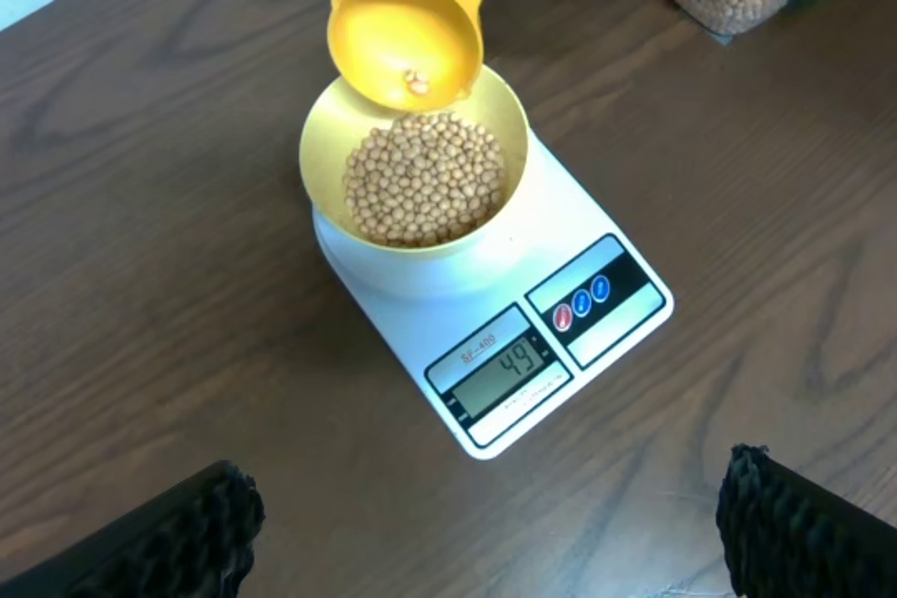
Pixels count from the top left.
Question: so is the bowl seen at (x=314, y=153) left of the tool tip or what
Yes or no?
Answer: Yes.

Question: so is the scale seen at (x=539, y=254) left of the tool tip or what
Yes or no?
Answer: No.

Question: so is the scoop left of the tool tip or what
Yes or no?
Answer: Yes.

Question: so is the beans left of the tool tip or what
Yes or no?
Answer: Yes.

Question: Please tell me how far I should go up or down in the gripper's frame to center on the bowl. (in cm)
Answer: 1.6 centimeters up.

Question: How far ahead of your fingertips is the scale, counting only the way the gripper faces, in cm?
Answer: Around 23.1 centimeters.

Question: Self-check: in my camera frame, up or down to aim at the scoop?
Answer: Up.

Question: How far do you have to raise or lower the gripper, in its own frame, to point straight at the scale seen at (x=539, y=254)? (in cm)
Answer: 4.6 centimeters down.

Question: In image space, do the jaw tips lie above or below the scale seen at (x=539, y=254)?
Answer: Below.

